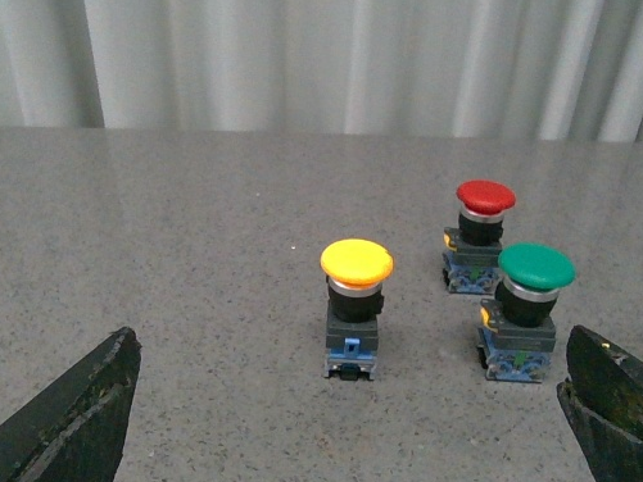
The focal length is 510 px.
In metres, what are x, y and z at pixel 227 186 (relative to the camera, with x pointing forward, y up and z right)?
(0.530, 0.057, -0.098)

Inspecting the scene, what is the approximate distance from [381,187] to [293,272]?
185mm

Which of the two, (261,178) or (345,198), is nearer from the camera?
(345,198)

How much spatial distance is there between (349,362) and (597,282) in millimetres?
225

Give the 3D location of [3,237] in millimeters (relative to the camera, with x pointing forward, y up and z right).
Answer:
(426, 3, -274)

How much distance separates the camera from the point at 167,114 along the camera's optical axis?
682mm

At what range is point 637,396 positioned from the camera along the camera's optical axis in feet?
0.27

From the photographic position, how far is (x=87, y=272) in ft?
1.26

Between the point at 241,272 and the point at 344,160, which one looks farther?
the point at 344,160

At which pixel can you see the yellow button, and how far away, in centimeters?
(353, 309), 27.7 centimeters

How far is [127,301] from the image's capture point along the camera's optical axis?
0.36 metres

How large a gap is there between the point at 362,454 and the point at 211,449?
0.248 ft

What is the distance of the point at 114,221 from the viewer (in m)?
0.46

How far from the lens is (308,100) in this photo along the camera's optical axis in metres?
0.68

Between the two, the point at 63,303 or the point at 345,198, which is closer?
the point at 63,303

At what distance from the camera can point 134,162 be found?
57.9 cm

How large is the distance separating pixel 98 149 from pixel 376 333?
480mm

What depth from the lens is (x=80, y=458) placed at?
7.5 cm
